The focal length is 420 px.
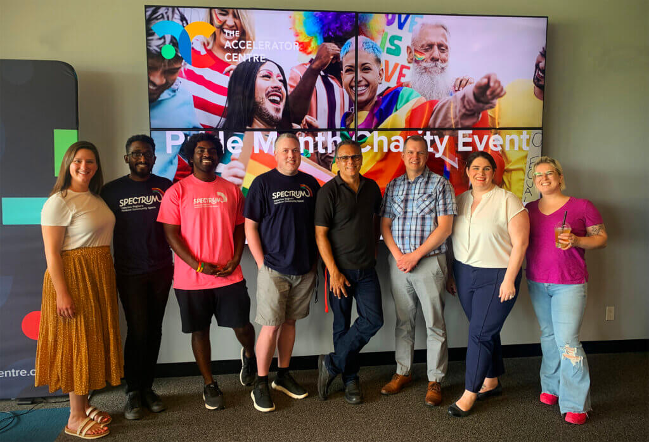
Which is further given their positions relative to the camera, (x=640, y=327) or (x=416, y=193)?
(x=640, y=327)

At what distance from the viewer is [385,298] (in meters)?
3.37

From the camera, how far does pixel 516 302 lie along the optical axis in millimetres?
3512

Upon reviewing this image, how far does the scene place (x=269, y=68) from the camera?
300 centimetres

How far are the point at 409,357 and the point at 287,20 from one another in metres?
2.54

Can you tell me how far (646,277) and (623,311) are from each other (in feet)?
1.16

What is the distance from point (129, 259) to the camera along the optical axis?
2.51m

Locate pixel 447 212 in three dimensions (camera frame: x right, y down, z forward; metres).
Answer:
(0.77, -0.06, 2.61)

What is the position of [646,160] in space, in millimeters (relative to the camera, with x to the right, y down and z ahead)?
(2705, -512, 3492)

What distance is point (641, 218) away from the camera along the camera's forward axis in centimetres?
351

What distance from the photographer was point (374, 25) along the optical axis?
306cm

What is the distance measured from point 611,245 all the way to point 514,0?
2167 millimetres

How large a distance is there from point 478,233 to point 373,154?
999mm

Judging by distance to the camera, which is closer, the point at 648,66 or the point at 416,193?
the point at 416,193

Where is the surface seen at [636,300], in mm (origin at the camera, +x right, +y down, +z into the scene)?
(2690, 683, 3578)

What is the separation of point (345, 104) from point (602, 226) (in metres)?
1.86

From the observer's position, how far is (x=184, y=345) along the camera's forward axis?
10.5 feet

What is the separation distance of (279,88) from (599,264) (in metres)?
3.02

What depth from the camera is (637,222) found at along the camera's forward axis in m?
3.51

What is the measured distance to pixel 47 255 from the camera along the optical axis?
7.31ft

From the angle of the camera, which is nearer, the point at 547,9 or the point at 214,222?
the point at 214,222
